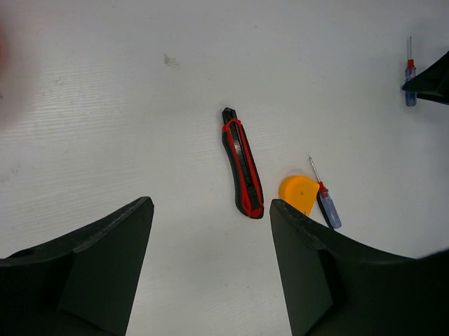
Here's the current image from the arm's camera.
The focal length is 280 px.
Operator: Is the screwdriver at <330, 211> on the left or right of the gripper as seen in the photo?
Robot: right
Operator: The screwdriver at <330, 211> is how far from the camera? Report lengths in centimeters.
Robot: approximately 43.4 centimetres
